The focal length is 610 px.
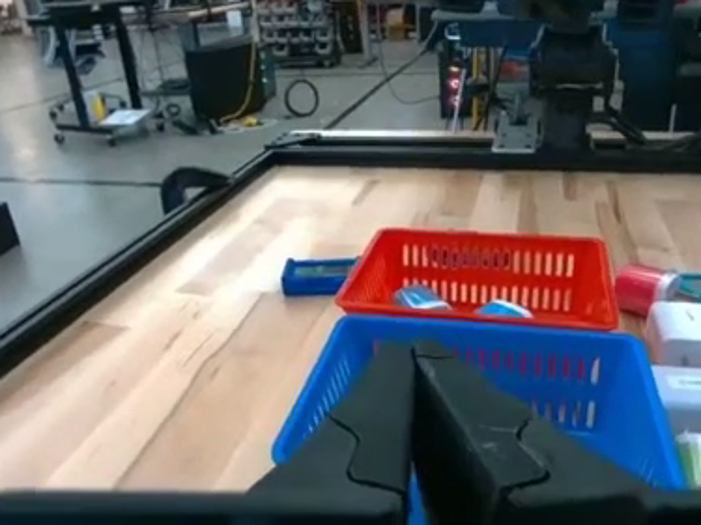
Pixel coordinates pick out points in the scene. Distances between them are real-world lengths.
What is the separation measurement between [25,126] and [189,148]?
1862 mm

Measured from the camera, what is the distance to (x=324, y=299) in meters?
0.467

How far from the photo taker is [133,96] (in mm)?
4715

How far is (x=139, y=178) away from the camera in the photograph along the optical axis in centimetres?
359.9

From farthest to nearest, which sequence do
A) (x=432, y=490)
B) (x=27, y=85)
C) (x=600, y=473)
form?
(x=27, y=85) > (x=432, y=490) > (x=600, y=473)

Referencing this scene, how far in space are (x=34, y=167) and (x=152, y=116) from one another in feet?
3.343

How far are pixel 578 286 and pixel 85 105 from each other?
15.514 feet

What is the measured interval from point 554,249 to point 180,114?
4.657 meters

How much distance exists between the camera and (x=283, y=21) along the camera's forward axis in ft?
17.245

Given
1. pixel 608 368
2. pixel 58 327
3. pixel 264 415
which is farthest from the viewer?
pixel 58 327

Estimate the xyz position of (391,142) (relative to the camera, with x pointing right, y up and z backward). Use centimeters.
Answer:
(5.4, 15.8, -79.7)

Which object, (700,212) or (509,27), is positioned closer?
(700,212)

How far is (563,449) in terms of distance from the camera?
66mm

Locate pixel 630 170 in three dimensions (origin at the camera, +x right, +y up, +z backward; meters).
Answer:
(0.317, 0.104, -0.678)

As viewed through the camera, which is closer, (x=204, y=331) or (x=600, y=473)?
(x=600, y=473)

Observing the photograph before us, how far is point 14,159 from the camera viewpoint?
4.161 m

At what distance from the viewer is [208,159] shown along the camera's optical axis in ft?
12.715

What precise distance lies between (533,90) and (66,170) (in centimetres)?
378.3

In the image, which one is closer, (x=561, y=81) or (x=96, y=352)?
(x=96, y=352)

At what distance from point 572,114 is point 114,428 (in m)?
0.570

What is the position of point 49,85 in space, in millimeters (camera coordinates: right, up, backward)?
(-2886, 1703, -5773)

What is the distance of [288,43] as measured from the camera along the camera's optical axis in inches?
212.07

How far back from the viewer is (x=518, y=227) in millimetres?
566
